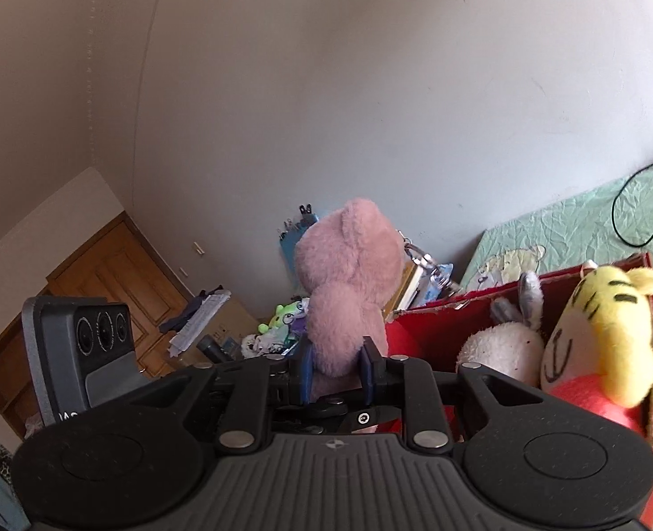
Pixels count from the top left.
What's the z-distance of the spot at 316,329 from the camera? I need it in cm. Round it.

about 14 cm

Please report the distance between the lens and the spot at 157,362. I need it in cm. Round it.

about 223 cm

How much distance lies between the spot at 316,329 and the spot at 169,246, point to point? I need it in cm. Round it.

about 221 cm

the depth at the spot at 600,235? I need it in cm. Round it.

about 36 cm

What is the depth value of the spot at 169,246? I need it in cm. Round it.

about 207 cm

